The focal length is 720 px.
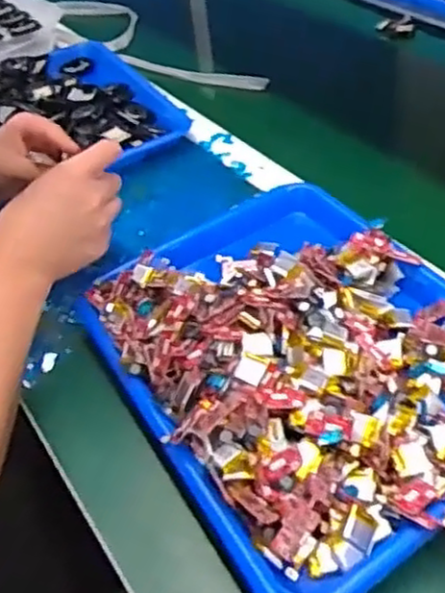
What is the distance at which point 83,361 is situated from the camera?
0.613 meters

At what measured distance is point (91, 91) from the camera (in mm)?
903

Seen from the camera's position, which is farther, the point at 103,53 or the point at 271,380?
the point at 103,53

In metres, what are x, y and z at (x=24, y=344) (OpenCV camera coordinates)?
(-0.145, 0.033, 0.558)

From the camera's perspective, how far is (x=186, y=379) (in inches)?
20.49

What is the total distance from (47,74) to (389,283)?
0.570m

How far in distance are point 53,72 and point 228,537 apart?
0.684 m

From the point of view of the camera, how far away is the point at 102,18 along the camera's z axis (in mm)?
1068

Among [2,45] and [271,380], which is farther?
[2,45]

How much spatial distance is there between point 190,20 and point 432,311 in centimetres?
118.0

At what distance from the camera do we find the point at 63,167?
1.855 feet

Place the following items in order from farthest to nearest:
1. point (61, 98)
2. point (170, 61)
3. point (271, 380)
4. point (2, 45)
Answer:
point (170, 61)
point (2, 45)
point (61, 98)
point (271, 380)

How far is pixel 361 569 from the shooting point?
43.3cm

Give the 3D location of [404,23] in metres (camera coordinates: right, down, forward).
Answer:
(0.252, -0.375, 0.945)

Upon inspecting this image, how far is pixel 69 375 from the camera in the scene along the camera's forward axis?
0.607m

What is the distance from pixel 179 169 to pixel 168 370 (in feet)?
0.995

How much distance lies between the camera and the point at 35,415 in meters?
0.579

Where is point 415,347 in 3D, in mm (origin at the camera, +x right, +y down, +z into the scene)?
(142, 36, 539)

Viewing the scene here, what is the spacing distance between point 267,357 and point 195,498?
98mm

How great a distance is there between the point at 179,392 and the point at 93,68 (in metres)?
0.592

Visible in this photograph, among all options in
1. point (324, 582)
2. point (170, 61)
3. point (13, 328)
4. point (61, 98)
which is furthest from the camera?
point (170, 61)

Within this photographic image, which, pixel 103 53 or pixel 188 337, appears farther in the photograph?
pixel 103 53

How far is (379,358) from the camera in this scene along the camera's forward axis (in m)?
0.522
